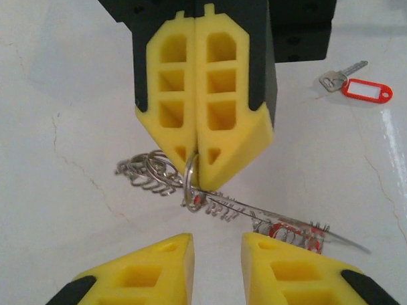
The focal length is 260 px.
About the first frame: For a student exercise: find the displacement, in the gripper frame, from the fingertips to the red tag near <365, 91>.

Right by 15.8cm / up by 0.7cm / forward by 20.4cm.

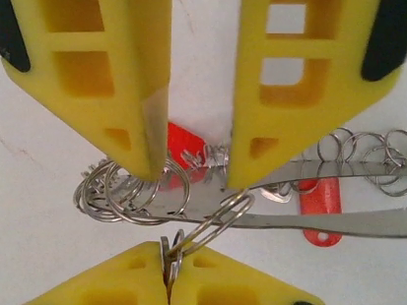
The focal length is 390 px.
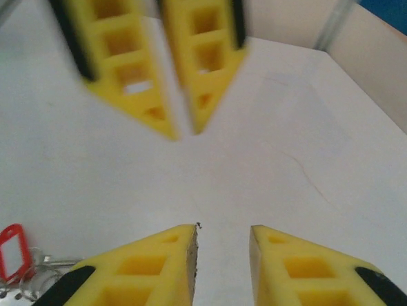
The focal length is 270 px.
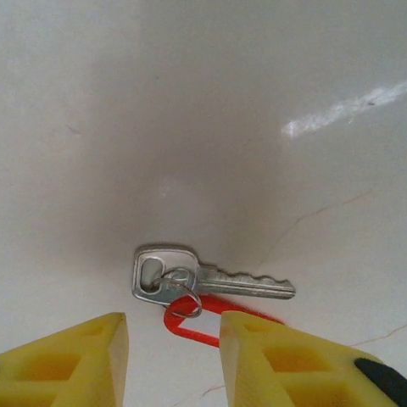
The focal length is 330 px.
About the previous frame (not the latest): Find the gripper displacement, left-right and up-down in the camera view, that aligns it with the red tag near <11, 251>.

Left by 15.9cm / down by 9.4cm.

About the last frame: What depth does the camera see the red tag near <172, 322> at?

11.8cm.

